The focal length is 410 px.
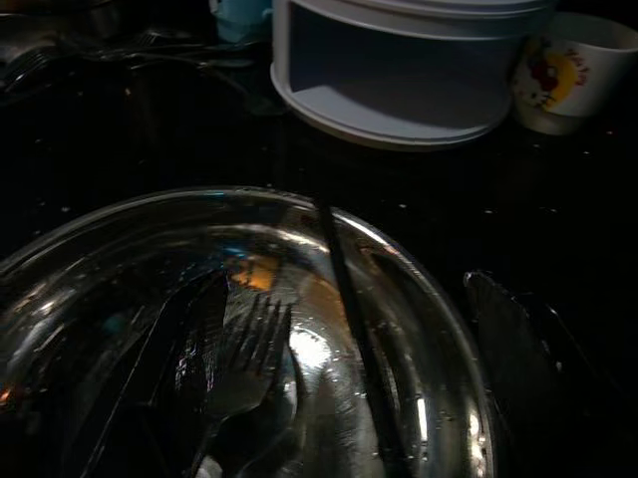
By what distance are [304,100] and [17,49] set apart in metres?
0.299

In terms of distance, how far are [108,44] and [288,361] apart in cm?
43.0

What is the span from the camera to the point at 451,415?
0.447ft

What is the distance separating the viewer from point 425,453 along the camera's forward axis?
0.141m

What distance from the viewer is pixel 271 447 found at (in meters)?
0.159

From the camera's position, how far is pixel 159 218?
0.183 metres

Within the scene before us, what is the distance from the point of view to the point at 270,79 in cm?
41.1

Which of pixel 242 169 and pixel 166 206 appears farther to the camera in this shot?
pixel 242 169

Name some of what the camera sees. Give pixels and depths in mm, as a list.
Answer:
- steel bowl (419, 339): 156 mm
- fork (238, 358): 167 mm

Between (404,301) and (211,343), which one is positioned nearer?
(211,343)

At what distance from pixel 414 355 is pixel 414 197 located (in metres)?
0.170

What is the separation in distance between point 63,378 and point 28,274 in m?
0.046

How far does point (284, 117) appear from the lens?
373 mm

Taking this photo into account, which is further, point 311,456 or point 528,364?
point 311,456

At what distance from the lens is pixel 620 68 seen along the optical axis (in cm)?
32.4

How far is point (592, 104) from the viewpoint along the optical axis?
0.351 meters

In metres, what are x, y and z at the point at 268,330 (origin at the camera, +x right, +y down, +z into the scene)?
(-0.023, 0.041, 0.178)

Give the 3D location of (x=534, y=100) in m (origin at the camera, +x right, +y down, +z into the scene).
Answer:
(0.191, -0.122, 0.366)
